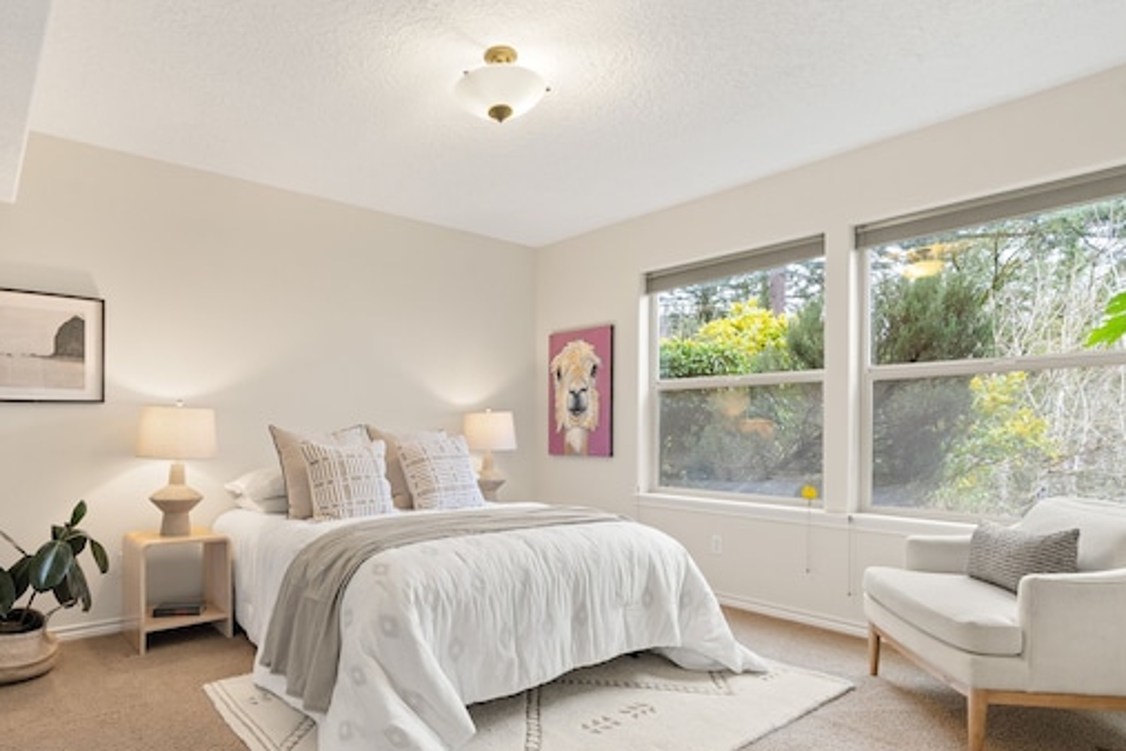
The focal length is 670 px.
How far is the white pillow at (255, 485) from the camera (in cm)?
350.6
